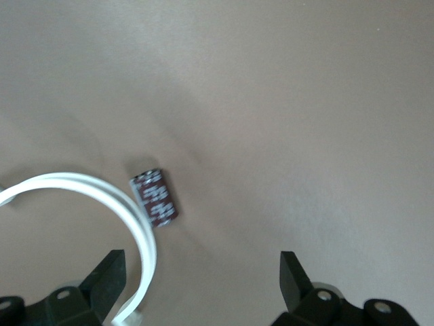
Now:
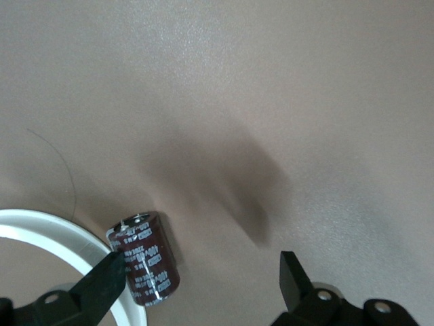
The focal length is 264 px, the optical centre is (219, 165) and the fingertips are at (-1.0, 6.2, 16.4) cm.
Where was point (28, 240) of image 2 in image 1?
[77, 188]
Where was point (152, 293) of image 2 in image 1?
[162, 218]
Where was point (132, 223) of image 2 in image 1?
[146, 174]
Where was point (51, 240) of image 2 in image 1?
[91, 188]
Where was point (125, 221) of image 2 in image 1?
[141, 174]
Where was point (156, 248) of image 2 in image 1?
[164, 187]
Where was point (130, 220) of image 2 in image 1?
[145, 173]
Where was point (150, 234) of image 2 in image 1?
[160, 178]
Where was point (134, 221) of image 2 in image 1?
[147, 173]
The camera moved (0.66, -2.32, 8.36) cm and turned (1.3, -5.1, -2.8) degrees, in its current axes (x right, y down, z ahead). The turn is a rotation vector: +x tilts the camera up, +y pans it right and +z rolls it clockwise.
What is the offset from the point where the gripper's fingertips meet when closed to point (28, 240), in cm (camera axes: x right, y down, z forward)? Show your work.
Match in image 1: (77, 188)
Lens distortion: small
With the camera's turn undone = (77, 188) rotated by (-1.3, 5.1, 2.8) degrees = (105, 187)
Shift in x = 105 - 28 = 77 px
Pixels from centre = 105 - 219 = -114 px
Depth = (focal length × move right - pixels from centre × move ahead) / shift = (264 × 0.66 - (-114) × 8.36) / 77 = (174.24 - (-953.04)) / 77 = 1127.28 / 77 = 14.6 cm
Right of the camera = (x - centre x) × depth / focal length = (28 - 219) × 14.6 / 264 = -10.6 cm
Down from the camera = (y - centre y) × depth / focal length = (240 - 165) × 14.6 / 264 = 4.1 cm
From the fingertips = (right, down, depth) - fingertips = (-10.6, 4.1, 14.6) - (-1.0, 6.2, 16.4) = (-9.6, -2.1, -1.8) cm
Is that point where the fingertips would close? no
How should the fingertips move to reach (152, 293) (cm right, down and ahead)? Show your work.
Match in image 1: (162, 218)
Lens distortion: small
With the camera's turn undone = (162, 218) rotated by (-1.3, 5.1, 2.8) degrees = (183, 221)
Shift in y = 221 - 293 = -72 px
Pixels from centre = 221 - 165 = 56 px
Depth = (focal length × move down - pixels from centre × move ahead) / shift = (264 × (-2.32) - 56 × 8.36) / (-72) = (-612.48 - 468.16) / (-72) = -1080.64 / (-72) = 15.0 cm
Right of the camera = (x - centre x) × depth / focal length = (152 - 219) × 15.0 / 264 = -3.8 cm
Down from the camera = (y - centre y) × depth / focal length = (293 - 165) × 15.0 / 264 = 7.3 cm
From the fingertips = (right, down, depth) - fingertips = (-3.8, 7.3, 15.0) - (-1.0, 6.2, 16.4) = (-2.8, 1.1, -1.4) cm
Is that point where the fingertips would close? maybe
